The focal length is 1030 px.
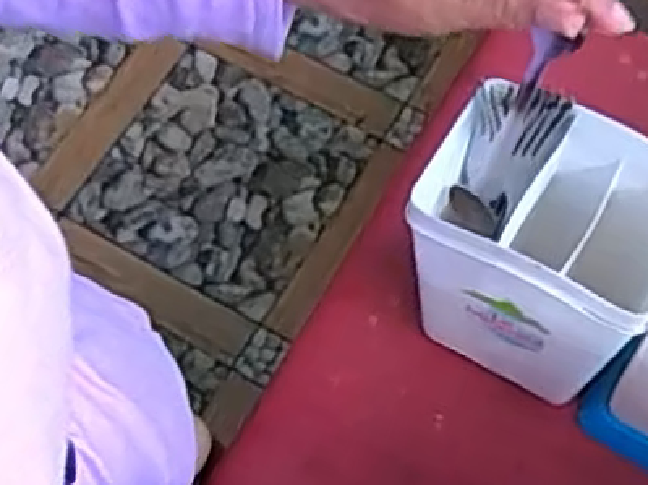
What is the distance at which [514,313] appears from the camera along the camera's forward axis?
20.12 inches

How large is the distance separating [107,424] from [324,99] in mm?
1121

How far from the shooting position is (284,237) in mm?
1413

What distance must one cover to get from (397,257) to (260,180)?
85.5cm

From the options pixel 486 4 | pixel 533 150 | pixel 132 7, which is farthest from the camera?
pixel 533 150

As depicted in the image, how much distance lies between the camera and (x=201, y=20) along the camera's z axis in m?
0.41

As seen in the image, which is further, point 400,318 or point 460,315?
point 400,318

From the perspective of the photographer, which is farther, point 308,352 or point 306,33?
point 306,33

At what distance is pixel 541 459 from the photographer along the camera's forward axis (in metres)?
0.59

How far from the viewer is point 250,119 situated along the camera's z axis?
1.50m

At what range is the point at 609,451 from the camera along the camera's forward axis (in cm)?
58.7

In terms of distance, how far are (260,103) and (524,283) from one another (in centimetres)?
107.3

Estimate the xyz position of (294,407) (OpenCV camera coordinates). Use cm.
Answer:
(-1.8, 9.7, 59.7)

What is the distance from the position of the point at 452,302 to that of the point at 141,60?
114.7cm

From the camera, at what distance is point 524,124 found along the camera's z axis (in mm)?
500

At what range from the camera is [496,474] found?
0.59 metres

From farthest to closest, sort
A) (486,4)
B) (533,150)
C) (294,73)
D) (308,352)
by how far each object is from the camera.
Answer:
1. (294,73)
2. (308,352)
3. (533,150)
4. (486,4)

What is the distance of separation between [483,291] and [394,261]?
0.11m

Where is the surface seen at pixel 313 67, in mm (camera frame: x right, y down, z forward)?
(-16, -257, 1528)

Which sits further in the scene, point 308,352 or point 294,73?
point 294,73

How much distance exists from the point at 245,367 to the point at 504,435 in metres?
0.78

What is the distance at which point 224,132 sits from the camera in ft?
4.88

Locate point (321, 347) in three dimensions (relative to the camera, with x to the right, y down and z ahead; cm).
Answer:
(-0.1, 6.2, 60.5)
